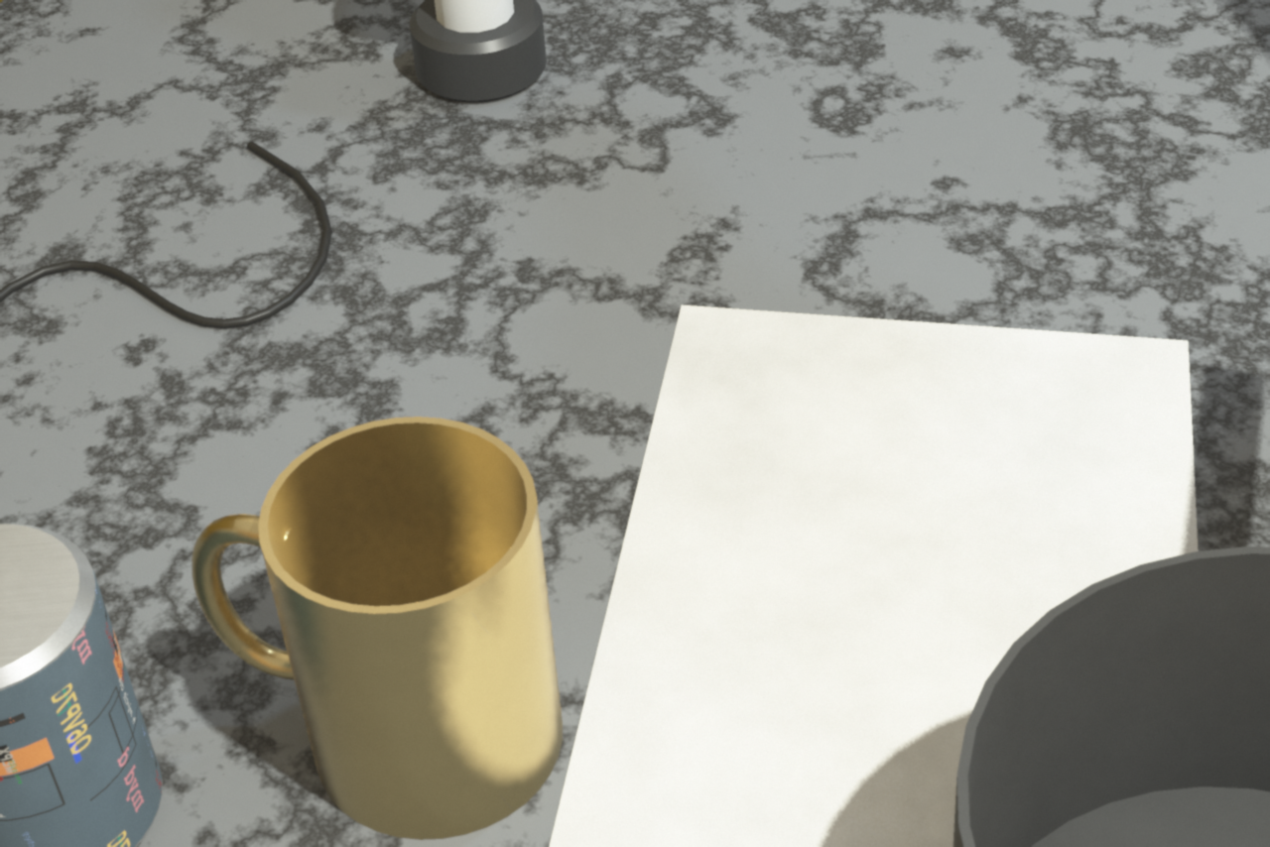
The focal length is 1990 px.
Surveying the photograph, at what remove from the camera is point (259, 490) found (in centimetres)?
81.4

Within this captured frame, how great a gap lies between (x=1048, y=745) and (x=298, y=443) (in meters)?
0.352

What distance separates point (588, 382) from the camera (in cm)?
85.4

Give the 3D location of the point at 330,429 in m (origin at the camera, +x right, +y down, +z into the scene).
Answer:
(-0.128, 0.003, 0.839)

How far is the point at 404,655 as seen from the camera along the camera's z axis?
61.7 centimetres

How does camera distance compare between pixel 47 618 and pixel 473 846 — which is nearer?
pixel 47 618

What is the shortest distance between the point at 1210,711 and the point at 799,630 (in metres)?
0.158

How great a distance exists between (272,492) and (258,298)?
27.9 cm

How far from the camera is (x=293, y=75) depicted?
1.046 metres

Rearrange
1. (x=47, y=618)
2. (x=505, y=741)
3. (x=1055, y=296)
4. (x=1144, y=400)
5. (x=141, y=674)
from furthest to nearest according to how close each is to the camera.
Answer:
(x=1055, y=296), (x=1144, y=400), (x=141, y=674), (x=505, y=741), (x=47, y=618)

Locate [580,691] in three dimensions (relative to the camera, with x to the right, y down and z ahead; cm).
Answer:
(-2.0, 9.8, 72.7)

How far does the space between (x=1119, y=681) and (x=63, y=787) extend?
33.9cm

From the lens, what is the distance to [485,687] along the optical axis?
640 mm

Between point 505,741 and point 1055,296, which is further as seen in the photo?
point 1055,296

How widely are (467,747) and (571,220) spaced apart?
0.351 m

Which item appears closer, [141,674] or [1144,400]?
[141,674]

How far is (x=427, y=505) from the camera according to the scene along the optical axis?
694 mm

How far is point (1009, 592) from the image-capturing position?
75.2cm

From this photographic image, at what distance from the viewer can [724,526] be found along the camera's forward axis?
78.5 centimetres

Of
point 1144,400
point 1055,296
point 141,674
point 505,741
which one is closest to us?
point 505,741

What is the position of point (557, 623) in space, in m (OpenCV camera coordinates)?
(-0.029, 0.075, 0.752)

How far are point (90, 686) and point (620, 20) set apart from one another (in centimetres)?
55.9

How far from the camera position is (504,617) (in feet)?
2.063
